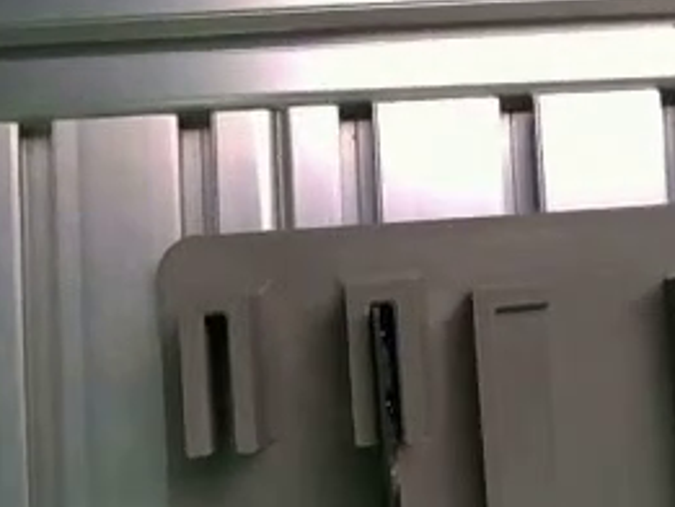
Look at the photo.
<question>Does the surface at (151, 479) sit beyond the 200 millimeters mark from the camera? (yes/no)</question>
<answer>yes</answer>
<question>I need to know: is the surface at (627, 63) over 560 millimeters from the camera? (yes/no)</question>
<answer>no</answer>
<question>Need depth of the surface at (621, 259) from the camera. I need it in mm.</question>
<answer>around 242 millimeters</answer>
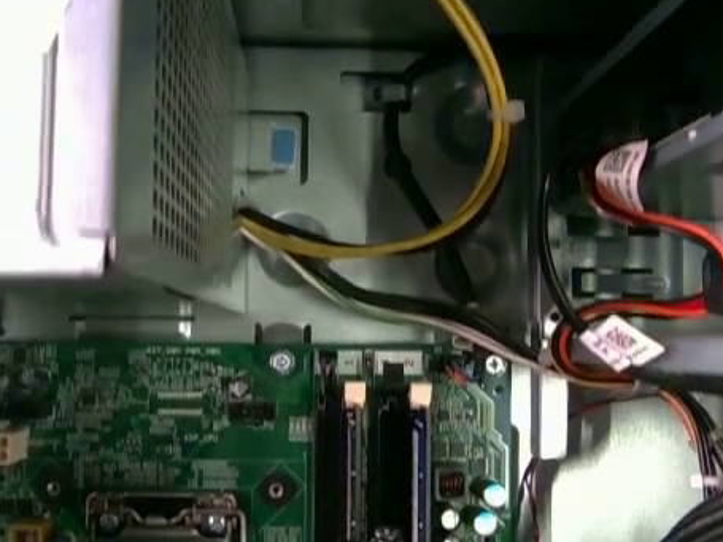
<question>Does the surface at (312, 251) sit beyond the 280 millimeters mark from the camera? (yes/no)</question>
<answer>no</answer>
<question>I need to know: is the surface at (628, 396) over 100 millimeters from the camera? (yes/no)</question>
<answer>yes</answer>
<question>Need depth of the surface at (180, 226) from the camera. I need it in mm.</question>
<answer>around 112 millimeters</answer>
